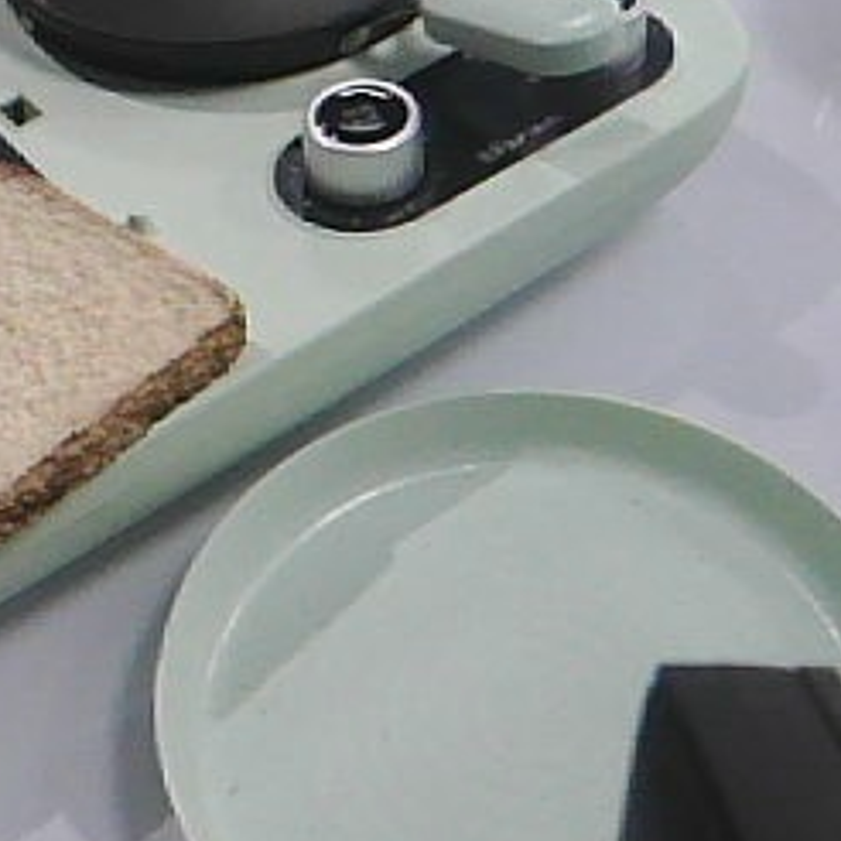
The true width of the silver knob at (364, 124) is 32 millimeters.
